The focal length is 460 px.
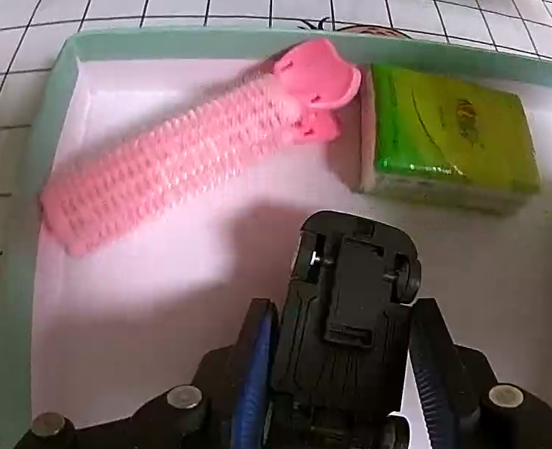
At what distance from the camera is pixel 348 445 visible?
9.7 centimetres

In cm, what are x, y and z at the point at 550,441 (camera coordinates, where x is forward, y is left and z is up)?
(5.9, -4.3, -3.7)

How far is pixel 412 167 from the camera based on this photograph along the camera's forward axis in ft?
0.467

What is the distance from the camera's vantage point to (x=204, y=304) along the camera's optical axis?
14.2 centimetres

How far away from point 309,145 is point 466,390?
112mm

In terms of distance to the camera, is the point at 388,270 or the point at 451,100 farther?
the point at 451,100

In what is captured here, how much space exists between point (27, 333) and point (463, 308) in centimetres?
14.1

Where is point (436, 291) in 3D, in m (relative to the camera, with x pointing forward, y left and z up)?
(0.150, -0.055, -0.024)

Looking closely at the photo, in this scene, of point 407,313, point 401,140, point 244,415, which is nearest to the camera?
point 244,415

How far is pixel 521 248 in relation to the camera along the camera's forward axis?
0.160 meters

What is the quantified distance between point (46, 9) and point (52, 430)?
7.81 inches

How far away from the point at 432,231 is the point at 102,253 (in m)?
0.116

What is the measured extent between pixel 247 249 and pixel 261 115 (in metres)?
0.044

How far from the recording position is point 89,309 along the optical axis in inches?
5.40

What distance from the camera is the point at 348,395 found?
0.102 m

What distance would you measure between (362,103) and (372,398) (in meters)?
0.105

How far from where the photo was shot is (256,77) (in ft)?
0.474

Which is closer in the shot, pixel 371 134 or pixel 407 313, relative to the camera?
pixel 407 313

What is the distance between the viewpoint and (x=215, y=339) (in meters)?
0.138

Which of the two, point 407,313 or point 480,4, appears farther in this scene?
point 480,4

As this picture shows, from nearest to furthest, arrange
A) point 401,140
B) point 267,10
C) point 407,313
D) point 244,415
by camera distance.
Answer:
point 244,415
point 407,313
point 401,140
point 267,10

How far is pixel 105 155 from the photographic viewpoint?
13.1 cm

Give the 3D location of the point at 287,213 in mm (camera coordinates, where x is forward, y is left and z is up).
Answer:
(156, -4, 4)
